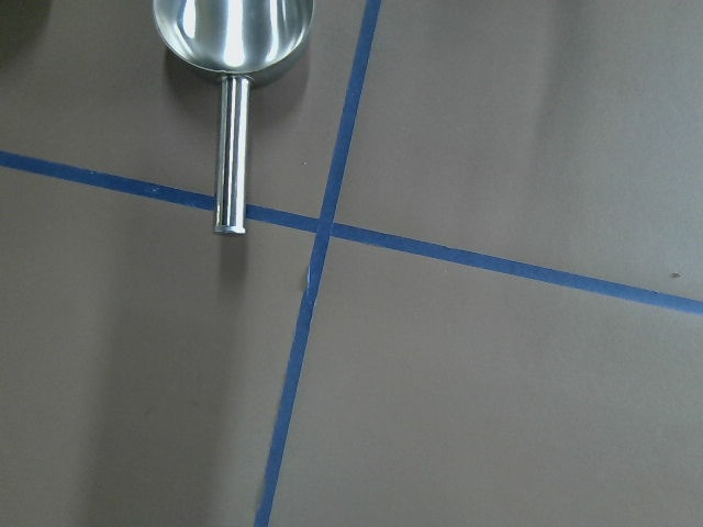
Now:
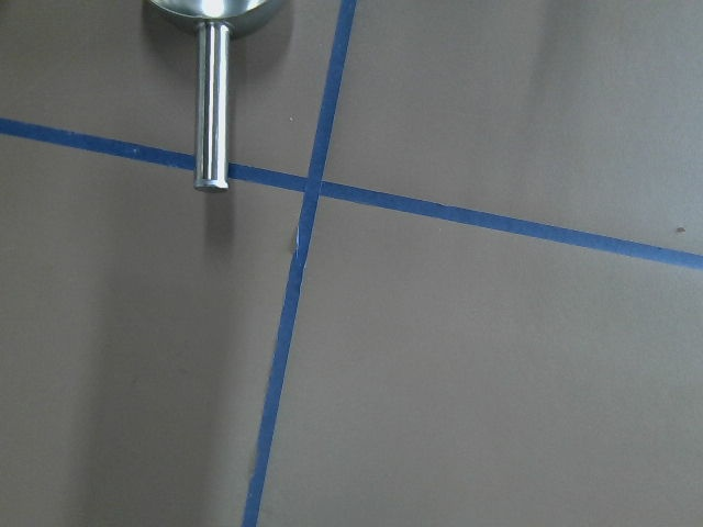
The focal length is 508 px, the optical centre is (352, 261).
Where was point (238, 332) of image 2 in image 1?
[249, 366]
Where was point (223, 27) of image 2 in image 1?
[244, 80]
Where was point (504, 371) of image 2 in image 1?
[505, 409]
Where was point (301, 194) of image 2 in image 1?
[313, 235]
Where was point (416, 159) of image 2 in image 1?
[424, 203]
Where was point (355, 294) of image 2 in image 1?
[362, 332]
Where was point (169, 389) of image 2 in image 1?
[180, 421]
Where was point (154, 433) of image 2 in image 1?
[164, 463]
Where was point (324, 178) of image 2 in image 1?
[335, 220]
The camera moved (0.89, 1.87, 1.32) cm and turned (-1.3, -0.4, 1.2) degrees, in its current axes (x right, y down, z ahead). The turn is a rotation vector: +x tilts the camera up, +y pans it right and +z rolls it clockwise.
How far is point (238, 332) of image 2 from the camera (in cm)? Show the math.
In image 1: (249, 366)
Lens distortion: small
Without the rotation = (249, 366) rotated by (1.3, 0.4, -1.2) degrees = (255, 356)
Disparity in y = 356 − 332 = 24 px
Pixels from centre = 356 − 261 = 95 px
Depth = (focal length × move down − pixels from centre × move ahead) / disparity = (508 × 1.87 − 95 × 1.32) / 24 = (949.96 − 125.4) / 24 = 824.56 / 24 = 34.4 cm
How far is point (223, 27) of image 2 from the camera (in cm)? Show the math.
In image 1: (244, 80)
Lens distortion: small
Without the rotation = (244, 80) rotated by (1.3, 0.4, -1.2) degrees = (243, 69)
Disparity in y = 69 − 27 = 42 px
Pixels from centre = 69 − 261 = -192 px
Depth = (focal length × move down − pixels from centre × move ahead) / disparity = (508 × 1.87 − (-192) × 1.32) / 42 = (949.96 − (-253.44)) / 42 = 1203.4 / 42 = 28.7 cm
